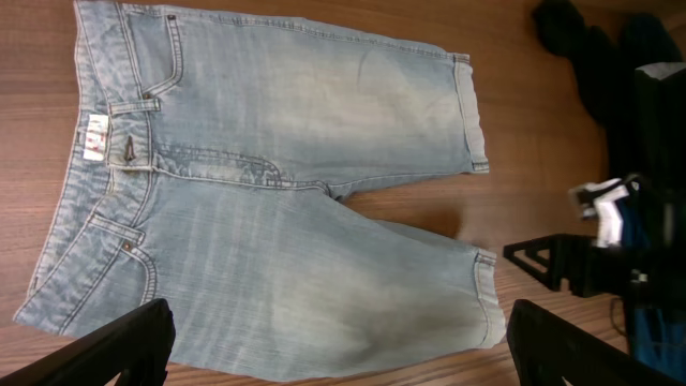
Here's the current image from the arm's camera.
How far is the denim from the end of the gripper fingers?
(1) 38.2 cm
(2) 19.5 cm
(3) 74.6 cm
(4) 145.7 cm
(1)
